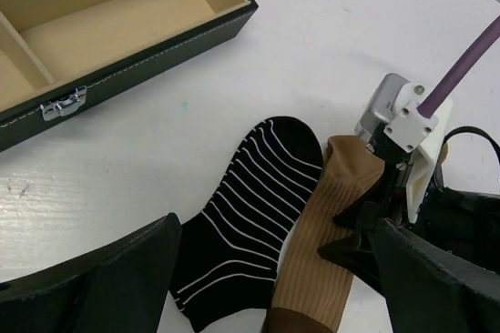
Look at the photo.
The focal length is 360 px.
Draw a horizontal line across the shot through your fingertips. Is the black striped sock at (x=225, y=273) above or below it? Below
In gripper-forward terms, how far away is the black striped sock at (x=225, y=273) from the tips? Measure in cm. About 4.1 centimetres
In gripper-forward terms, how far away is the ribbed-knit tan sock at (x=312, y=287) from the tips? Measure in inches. About 1.9 inches
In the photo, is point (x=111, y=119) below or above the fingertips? Above
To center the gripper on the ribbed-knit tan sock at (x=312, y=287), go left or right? Right
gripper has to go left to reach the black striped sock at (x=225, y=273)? Yep
